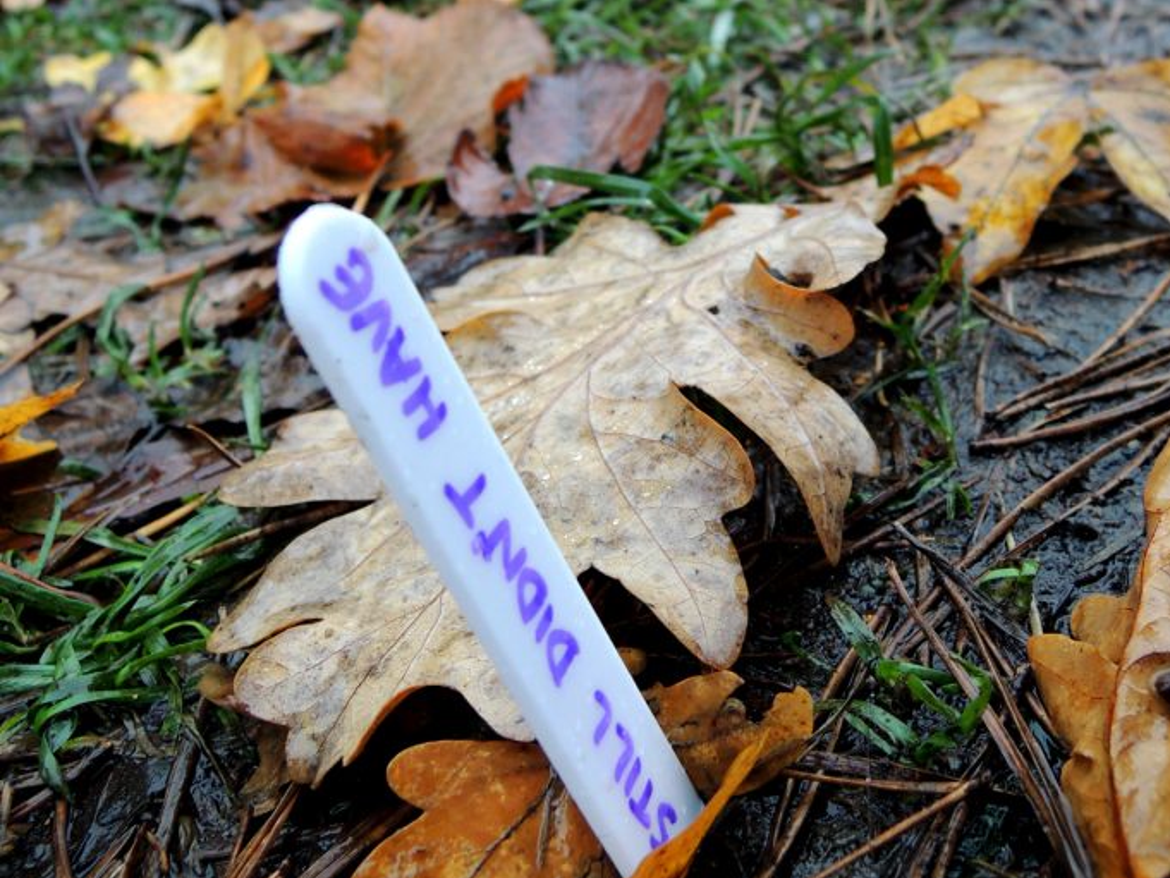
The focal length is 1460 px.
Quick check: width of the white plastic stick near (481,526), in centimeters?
1.4 cm.
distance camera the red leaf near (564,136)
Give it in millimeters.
391 mm.
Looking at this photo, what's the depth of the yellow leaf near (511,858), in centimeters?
21.5 cm.
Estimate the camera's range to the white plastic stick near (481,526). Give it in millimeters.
185 mm.
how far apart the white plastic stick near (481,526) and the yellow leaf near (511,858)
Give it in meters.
0.062 m.
